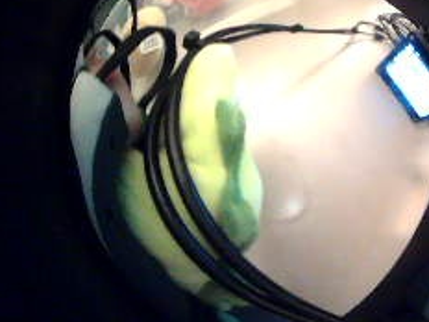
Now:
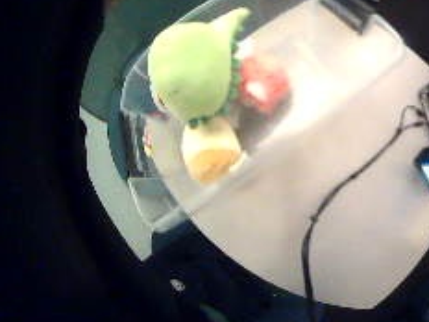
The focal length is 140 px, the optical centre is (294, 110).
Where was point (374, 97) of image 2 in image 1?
[322, 8]
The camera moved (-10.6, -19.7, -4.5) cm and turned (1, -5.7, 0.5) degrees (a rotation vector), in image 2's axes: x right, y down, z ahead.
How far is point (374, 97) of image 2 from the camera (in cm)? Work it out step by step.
Same point in image 1: (322, 8)
Lens distortion: too large to triangulate
Depth: about 31.3 cm
